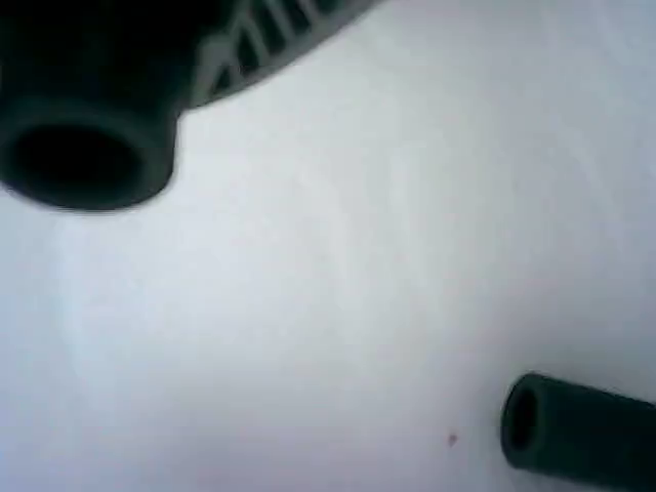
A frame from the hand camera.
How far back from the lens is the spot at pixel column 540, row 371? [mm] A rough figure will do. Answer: 235
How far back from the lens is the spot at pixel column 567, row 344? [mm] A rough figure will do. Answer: 229
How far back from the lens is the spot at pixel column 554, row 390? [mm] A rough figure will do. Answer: 217
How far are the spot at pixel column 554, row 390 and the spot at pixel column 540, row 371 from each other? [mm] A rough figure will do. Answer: 18
